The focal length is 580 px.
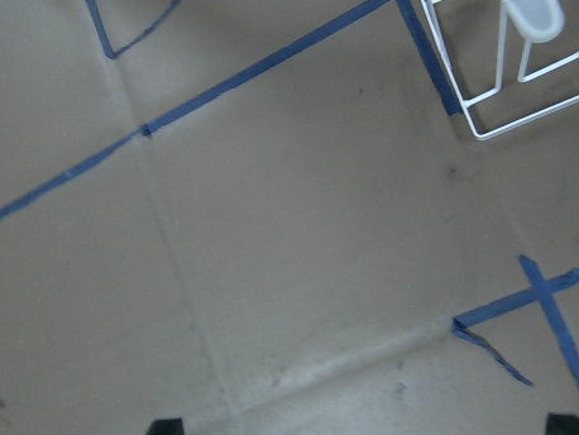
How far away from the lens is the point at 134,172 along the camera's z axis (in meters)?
0.507

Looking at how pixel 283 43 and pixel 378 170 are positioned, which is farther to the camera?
pixel 283 43

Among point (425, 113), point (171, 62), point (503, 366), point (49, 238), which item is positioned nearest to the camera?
point (503, 366)

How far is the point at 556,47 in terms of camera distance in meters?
0.390

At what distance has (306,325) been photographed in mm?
447

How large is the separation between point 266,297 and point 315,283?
0.139 feet

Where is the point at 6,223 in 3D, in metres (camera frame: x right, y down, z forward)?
(-0.260, 0.005, 0.554)

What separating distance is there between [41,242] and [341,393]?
11.91 inches

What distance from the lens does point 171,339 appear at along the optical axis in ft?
1.601

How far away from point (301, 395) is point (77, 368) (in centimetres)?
20.6

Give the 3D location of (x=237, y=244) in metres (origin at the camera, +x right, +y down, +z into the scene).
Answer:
(-0.042, 0.022, 0.470)

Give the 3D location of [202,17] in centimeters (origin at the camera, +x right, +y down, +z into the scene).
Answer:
(-7.2, -16.7, 49.0)

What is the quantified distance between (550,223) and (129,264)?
0.335 metres

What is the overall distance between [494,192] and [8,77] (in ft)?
1.477

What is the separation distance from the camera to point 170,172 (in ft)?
1.623

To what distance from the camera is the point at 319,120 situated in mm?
450

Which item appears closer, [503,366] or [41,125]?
[503,366]

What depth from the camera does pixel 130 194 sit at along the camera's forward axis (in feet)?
1.664

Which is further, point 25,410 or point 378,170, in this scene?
point 25,410

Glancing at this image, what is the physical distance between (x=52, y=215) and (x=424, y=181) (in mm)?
331

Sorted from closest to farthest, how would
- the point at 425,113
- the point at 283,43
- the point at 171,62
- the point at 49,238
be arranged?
1. the point at 425,113
2. the point at 283,43
3. the point at 171,62
4. the point at 49,238

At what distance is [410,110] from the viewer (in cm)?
42.5

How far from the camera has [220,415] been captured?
18.48 inches
